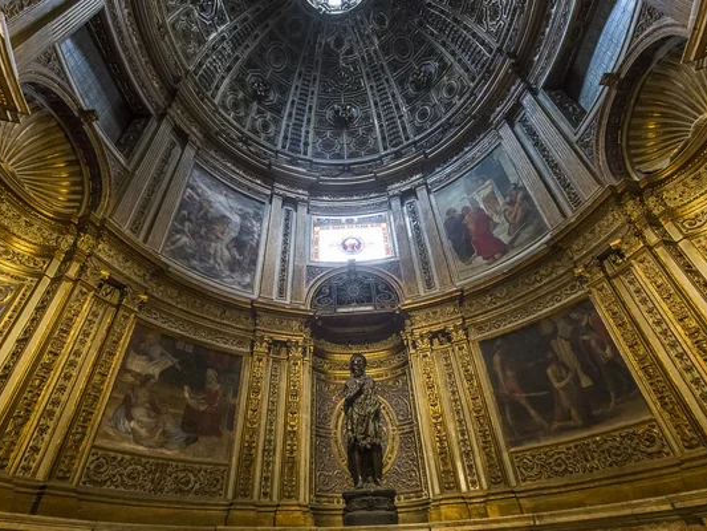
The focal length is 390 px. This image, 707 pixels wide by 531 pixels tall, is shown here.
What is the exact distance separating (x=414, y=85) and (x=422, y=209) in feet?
21.6

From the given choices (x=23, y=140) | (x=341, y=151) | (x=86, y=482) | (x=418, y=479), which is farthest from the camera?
(x=341, y=151)

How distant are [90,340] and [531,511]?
27.5 ft

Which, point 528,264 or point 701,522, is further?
point 528,264

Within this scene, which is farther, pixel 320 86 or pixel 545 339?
pixel 320 86

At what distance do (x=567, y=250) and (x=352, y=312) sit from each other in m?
5.37

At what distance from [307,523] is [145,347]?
4.76m

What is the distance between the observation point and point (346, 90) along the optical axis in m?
17.2

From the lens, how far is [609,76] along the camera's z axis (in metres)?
7.86

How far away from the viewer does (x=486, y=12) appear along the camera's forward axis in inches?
539

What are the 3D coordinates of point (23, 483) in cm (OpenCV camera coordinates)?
(-458, 302, 521)

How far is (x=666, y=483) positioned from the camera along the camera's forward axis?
5.85 meters

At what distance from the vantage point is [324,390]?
10.1m

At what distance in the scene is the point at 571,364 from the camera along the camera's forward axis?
305 inches

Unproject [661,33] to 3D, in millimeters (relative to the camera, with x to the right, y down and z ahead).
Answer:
(5313, -4006, 6921)

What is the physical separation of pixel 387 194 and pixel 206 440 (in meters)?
9.35

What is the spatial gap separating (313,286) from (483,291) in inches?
181

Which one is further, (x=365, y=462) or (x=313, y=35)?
(x=313, y=35)

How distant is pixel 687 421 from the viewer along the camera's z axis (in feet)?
19.3

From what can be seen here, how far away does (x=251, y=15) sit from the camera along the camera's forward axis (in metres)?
15.3

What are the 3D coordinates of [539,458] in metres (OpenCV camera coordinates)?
(3.47, 3.62, 7.42)

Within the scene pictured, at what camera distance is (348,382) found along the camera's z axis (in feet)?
26.7

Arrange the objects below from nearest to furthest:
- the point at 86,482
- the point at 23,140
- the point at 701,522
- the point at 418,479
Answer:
1. the point at 701,522
2. the point at 86,482
3. the point at 23,140
4. the point at 418,479
